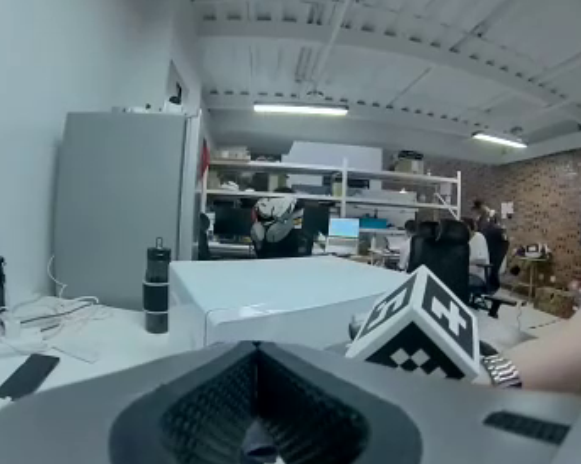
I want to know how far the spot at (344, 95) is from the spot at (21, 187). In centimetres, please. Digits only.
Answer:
377.4
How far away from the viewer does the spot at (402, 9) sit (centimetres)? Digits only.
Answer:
167.0
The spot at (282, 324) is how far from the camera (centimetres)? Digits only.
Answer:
29.3
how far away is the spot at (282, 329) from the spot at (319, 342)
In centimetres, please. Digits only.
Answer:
6.9
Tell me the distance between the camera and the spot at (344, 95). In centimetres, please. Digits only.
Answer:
341.6
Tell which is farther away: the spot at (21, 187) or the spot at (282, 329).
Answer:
spot at (21, 187)
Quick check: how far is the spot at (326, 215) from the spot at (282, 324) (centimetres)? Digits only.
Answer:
297.6
